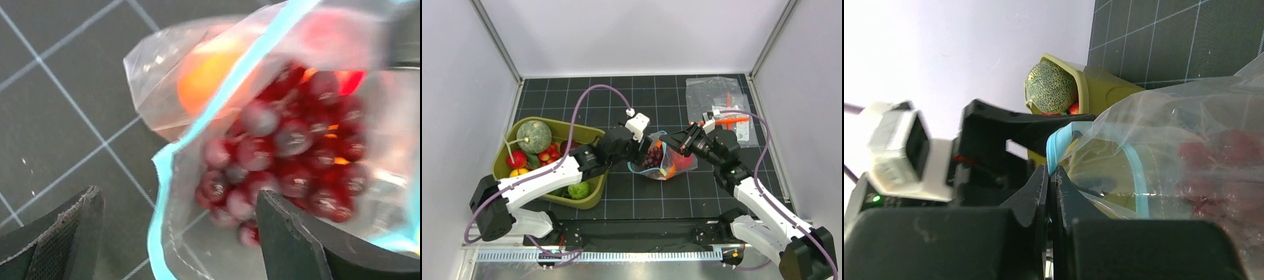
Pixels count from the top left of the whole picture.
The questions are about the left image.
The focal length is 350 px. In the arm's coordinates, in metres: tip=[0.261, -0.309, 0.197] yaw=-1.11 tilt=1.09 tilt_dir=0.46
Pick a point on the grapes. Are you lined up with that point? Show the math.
Grapes: pixel (286, 160)
Where the gripper would land if lowered vertically: (181, 214)
Error right in the image ~ 0.063 m
Error up in the image ~ 0.027 m
Image right, in the arm's axes = (cos(yaw), sin(yaw)) = (cos(-1.11), sin(-1.11)) = (0.445, -0.896)
Image up, in the arm's axes = (-sin(yaw), cos(yaw)) = (0.896, 0.445)
Move = error right * image right + error up * image up = 0.063 * (0.445, -0.896) + 0.027 * (0.896, 0.445) = (0.052, -0.044) m
Target = tip + move = (0.261, -0.309) + (0.052, -0.044) = (0.313, -0.353) m
Length of the move = sqrt(0.052**2 + (-0.044)**2) = 0.068 m
Lined up (within 0.02 m)? 0.068 >= 0.02, so no
